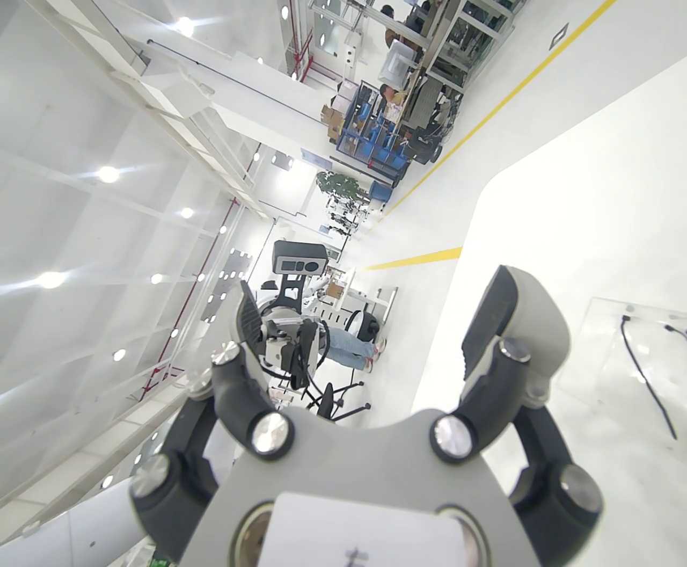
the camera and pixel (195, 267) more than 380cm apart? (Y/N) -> Y
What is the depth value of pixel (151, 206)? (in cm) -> 459.0cm
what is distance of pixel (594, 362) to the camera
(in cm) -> 23.4cm
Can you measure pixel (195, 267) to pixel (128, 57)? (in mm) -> 4327mm
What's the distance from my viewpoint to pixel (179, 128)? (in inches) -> 172.1in
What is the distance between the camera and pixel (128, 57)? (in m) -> 3.234m
